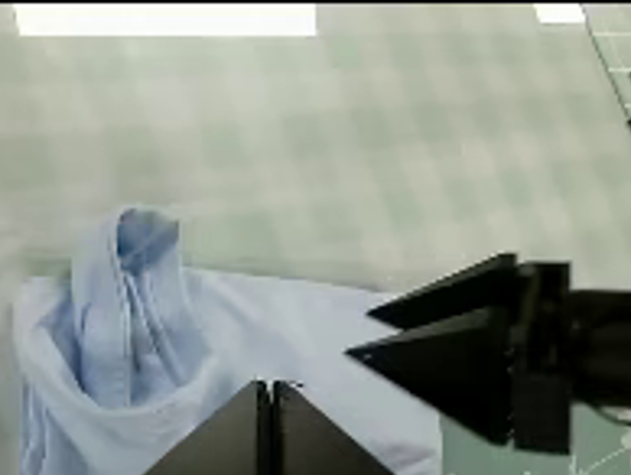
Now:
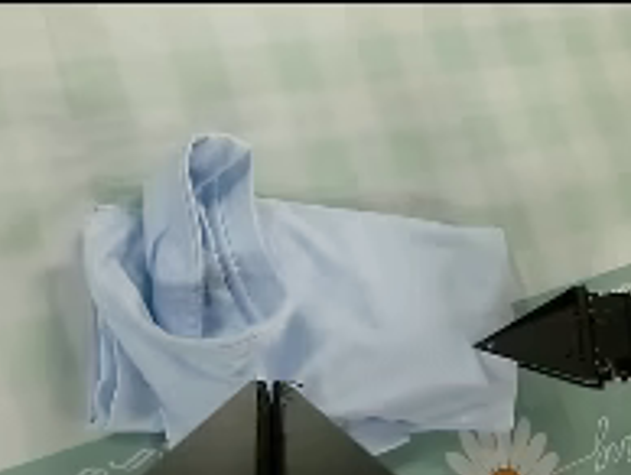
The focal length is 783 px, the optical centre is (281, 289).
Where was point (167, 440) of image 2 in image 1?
out of view
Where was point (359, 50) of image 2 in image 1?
[281, 128]
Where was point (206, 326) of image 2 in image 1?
[135, 392]
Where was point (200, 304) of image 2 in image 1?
[128, 370]
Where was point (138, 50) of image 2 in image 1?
[67, 129]
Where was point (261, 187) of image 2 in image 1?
[188, 257]
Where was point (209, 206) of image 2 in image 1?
[138, 275]
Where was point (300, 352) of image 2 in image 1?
hidden
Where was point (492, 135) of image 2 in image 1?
[409, 205]
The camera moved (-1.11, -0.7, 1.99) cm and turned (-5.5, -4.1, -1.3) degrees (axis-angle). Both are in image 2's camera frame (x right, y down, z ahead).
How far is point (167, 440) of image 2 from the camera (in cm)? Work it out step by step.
Same point in image 1: out of view, so can't triangulate
Depth by eye ≈ 47.2 cm
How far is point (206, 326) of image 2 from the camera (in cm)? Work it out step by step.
Same point in image 1: (135, 392)
Lens distortion: small
Corrected for the turn = (135, 392) rotated by (5.5, 4.1, 1.3) degrees = (192, 313)
Shift in x = 192 - 206 = -14 px
Pixels from centre = 192 - 281 = -89 px
Depth = (focal length * move right - pixels from centre * move ahead) / shift = (783 * (-1.11) - (-89) * 1.99) / (-14) = (-869.13 - (-177.11)) / (-14) = -692.02 / (-14) = 49.4 cm
